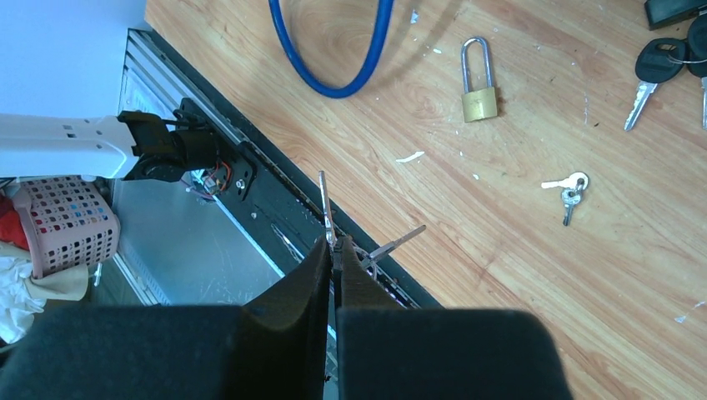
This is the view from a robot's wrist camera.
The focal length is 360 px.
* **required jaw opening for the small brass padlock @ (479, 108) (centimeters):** 2.5
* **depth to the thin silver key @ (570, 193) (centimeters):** 29.9
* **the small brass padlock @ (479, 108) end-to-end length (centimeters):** 7.4
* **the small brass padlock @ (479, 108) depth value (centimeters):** 31.8
